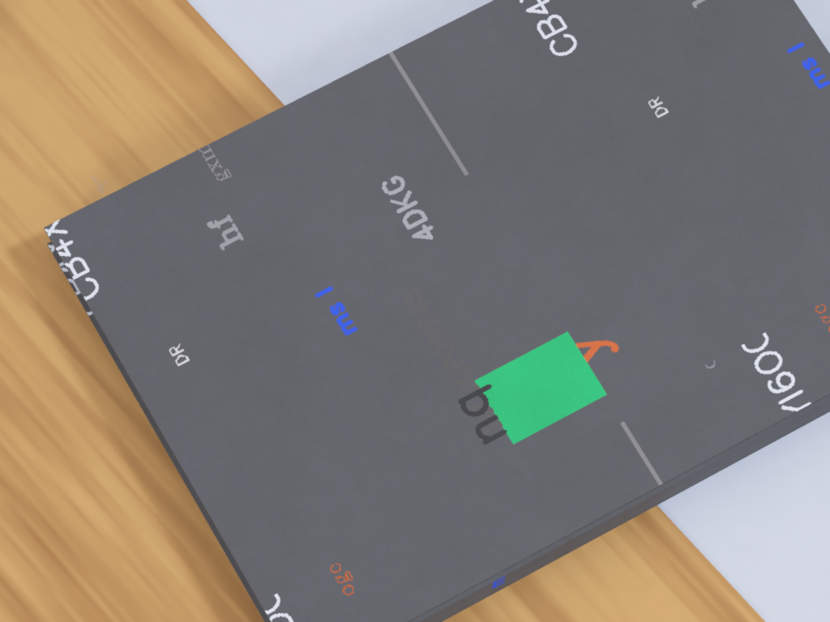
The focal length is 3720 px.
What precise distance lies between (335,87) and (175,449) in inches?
3.67

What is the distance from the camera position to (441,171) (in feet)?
2.72

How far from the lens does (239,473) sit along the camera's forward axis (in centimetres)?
80.2

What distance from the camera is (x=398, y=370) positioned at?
0.81 meters

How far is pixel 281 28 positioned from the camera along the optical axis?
853 millimetres

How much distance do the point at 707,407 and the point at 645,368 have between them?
1.6 cm

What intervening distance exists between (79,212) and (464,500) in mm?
108

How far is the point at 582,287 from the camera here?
819 mm

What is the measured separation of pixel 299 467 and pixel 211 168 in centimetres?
7.4

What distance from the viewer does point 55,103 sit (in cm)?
84.5

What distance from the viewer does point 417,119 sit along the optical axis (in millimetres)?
834

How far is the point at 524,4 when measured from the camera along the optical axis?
2.771ft

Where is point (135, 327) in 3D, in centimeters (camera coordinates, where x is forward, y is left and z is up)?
(81.4, 6.1, -0.4)

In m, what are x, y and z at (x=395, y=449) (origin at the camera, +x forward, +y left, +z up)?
(0.804, 0.004, -0.030)

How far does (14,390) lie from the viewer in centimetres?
81.9

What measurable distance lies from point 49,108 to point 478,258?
106 mm

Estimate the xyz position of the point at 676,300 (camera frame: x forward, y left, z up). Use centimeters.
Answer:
(81.8, -5.7, 0.2)

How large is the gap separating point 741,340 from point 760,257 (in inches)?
0.81
